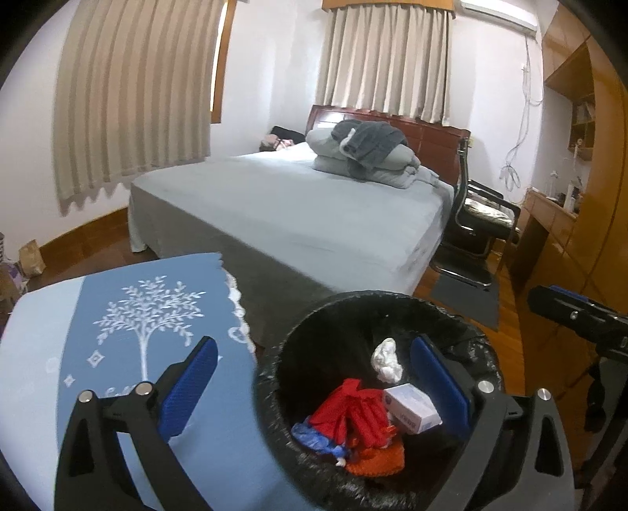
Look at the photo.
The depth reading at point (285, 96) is 8.1 ft.
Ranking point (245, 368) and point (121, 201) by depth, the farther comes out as point (121, 201).
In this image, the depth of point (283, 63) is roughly 7.3 ft.
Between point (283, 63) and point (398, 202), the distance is 8.8 ft.
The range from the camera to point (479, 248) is 5.5 ft.
